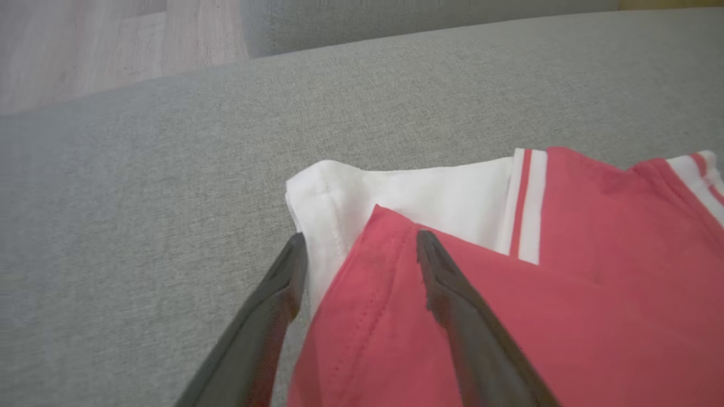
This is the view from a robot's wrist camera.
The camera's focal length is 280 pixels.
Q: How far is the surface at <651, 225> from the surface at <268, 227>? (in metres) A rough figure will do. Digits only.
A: 0.18
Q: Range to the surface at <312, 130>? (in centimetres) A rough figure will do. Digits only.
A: 16
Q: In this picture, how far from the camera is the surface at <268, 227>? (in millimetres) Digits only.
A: 133
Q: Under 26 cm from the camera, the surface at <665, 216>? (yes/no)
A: Yes
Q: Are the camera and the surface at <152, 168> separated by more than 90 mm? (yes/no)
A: Yes
